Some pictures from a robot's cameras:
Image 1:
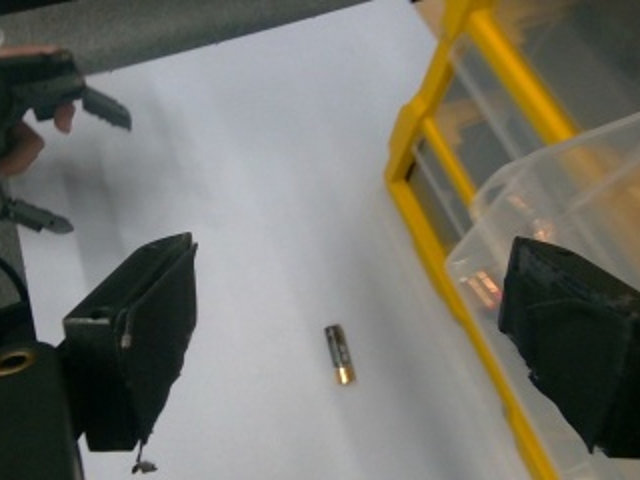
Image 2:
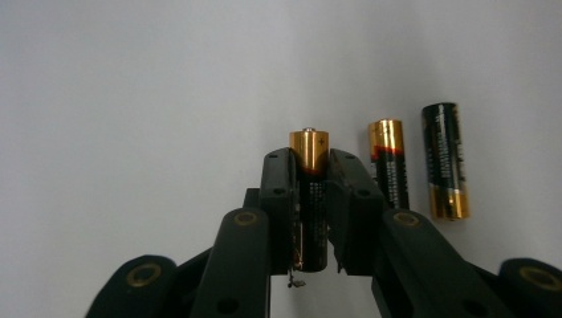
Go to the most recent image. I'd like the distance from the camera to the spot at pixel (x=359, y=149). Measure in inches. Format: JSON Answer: {"value_in": 5.2}
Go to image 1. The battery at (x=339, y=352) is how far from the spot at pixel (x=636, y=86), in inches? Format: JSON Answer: {"value_in": 10.7}
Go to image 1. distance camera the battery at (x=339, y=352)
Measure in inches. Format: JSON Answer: {"value_in": 14.6}
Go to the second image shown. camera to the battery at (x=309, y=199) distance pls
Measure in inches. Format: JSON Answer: {"value_in": 3.6}
